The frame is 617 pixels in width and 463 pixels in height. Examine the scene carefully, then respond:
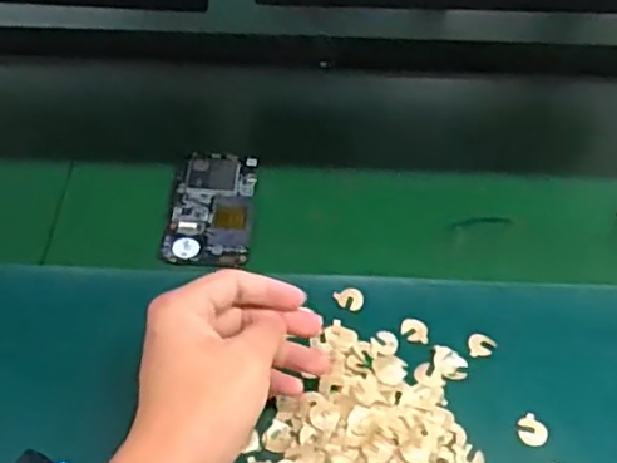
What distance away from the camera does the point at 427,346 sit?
19.39 inches

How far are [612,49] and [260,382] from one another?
781mm

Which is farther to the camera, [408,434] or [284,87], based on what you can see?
[284,87]

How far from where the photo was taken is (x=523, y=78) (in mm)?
1007

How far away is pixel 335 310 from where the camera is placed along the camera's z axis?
50.6 centimetres

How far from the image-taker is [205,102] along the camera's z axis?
3.028ft

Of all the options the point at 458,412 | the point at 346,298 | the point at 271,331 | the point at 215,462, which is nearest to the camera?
the point at 215,462

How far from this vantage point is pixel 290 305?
17.21 inches

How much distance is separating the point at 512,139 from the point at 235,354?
2.521ft

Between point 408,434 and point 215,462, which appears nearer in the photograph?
point 215,462

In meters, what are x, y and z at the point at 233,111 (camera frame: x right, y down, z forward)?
(-0.095, -0.152, 0.934)

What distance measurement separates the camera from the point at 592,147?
1.02m

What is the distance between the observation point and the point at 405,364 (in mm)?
482

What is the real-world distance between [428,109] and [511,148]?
0.418 feet

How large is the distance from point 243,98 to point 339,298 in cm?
48.5

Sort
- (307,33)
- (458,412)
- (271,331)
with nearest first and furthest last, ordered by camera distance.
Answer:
(271,331) < (458,412) < (307,33)

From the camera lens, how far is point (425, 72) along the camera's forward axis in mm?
1006

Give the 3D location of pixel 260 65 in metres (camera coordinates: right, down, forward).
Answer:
(-0.062, -0.208, 0.935)

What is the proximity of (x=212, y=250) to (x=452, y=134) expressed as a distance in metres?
0.58

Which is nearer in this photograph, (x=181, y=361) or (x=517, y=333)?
(x=181, y=361)

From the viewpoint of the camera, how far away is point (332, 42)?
957 mm

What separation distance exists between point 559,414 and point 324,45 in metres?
0.62

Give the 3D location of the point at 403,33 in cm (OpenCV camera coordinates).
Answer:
(12.1, -25.5, 97.4)
